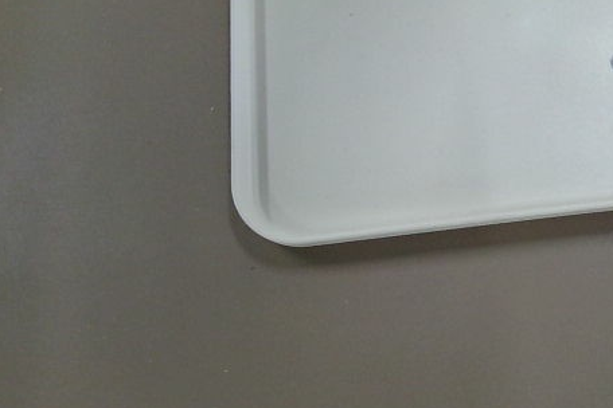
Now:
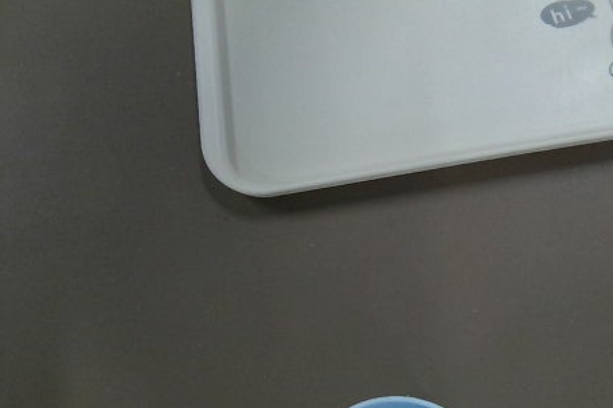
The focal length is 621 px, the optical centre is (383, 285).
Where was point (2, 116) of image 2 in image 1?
[19, 144]
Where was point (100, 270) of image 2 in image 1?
[111, 318]
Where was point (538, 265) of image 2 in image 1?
[604, 339]
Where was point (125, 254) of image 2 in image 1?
[140, 302]
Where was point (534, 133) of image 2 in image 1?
[602, 190]
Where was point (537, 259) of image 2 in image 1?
[603, 333]
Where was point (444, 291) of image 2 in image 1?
[495, 364]
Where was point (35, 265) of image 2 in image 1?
[41, 308]
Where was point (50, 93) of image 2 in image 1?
[72, 122]
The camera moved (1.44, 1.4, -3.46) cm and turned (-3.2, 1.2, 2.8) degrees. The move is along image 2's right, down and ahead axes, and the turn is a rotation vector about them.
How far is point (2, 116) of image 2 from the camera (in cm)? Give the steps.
Same point in image 1: (19, 144)
Lens distortion: small
With the camera's turn undone = (19, 144) rotated by (3.2, -1.2, -2.8) degrees = (-11, 124)
Shift in x = -11 - 2 = -13 px
Pixels from centre = -11 - 383 = -394 px
Depth = (focal length · move right - pixels from centre · move ahead) / shift = (621 · 1.44 - (-394) · (-3.46)) / (-13) = (894.24 - 1363.24) / (-13) = -469 / (-13) = 36.1 cm
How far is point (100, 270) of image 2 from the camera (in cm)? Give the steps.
Same point in image 1: (111, 318)
Lens distortion: small
With the camera's turn undone = (111, 318) rotated by (3.2, -1.2, -2.8) degrees = (97, 297)
Shift in y = 297 - 270 = 27 px
Pixels from centre = 297 - 285 = 12 px
Depth = (focal length · move down - pixels from centre · move ahead) / shift = (621 · 1.4 - 12 · (-3.46)) / 27 = (869.4 - (-41.52)) / 27 = 910.92 / 27 = 33.7 cm
